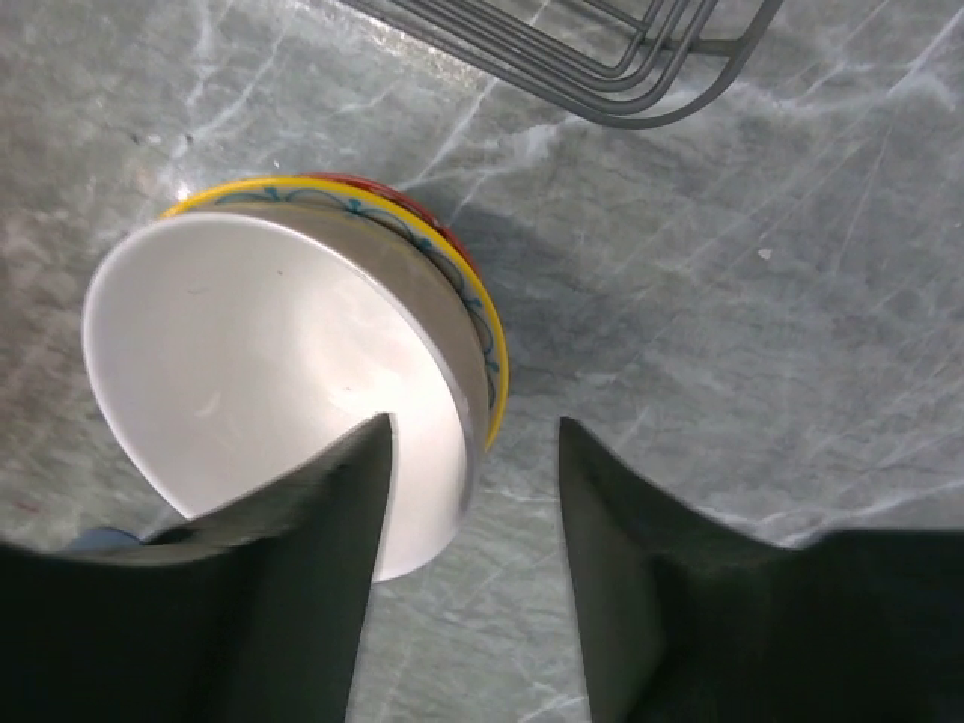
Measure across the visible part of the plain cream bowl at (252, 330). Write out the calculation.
Physical span ~ 11.0 cm
Edges: (85, 304), (483, 437)
Apparent span = sqrt((483 - 85)**2 + (437 - 304)**2) = 420 px
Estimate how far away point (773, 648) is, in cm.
4.0
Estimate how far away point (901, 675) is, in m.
0.029
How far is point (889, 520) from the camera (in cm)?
26.8
